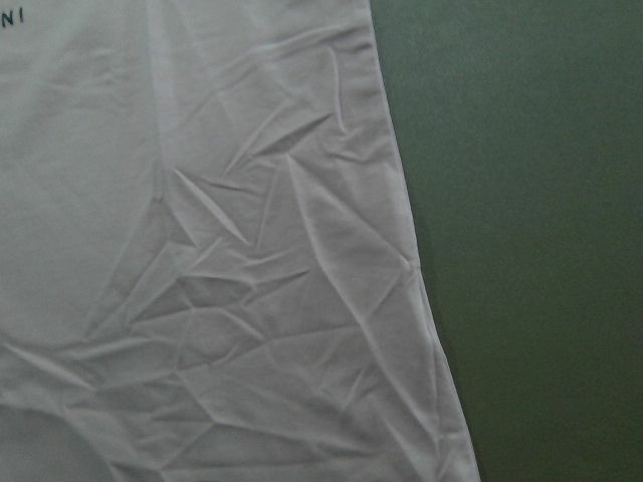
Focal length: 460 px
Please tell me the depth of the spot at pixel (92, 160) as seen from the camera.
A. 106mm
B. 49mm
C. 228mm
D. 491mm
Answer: C
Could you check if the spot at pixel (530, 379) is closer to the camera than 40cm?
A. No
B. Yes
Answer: B
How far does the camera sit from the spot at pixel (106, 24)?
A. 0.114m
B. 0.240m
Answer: B
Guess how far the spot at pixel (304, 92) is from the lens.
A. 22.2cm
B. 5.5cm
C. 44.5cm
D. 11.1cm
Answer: A
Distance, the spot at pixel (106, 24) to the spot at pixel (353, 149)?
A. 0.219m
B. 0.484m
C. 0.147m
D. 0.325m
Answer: C
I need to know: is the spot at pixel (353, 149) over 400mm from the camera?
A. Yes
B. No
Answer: B
